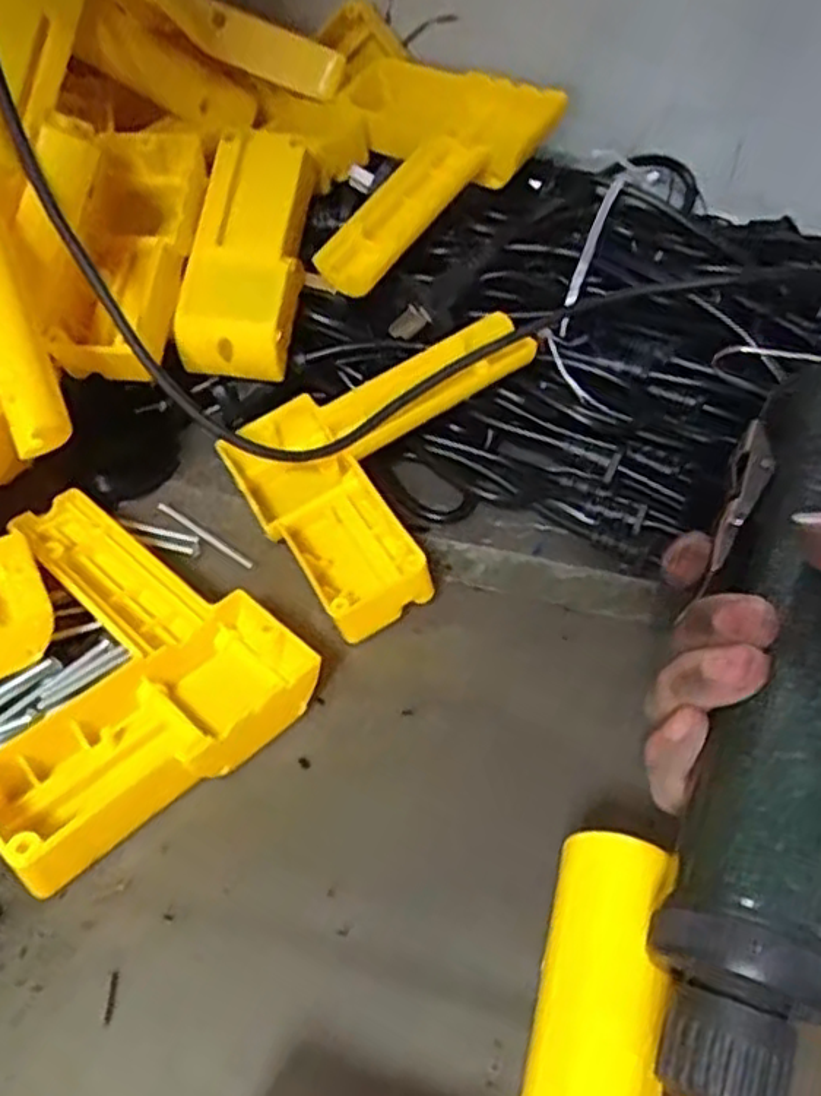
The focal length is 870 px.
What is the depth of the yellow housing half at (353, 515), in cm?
37.1
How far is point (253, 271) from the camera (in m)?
0.386
